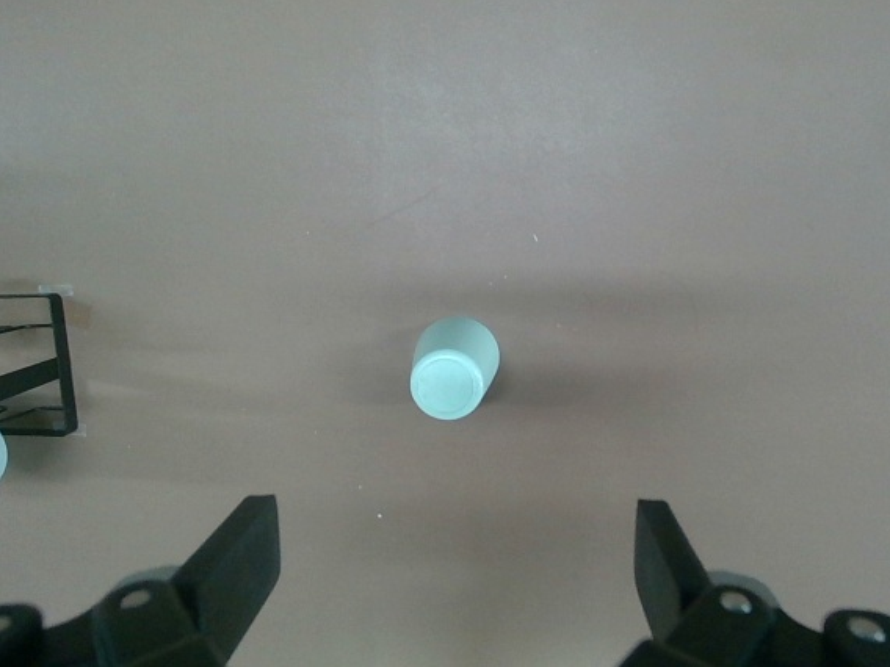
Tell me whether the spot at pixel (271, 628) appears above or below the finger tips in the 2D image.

below

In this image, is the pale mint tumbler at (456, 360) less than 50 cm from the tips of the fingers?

yes

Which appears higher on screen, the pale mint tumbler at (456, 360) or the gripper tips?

the pale mint tumbler at (456, 360)

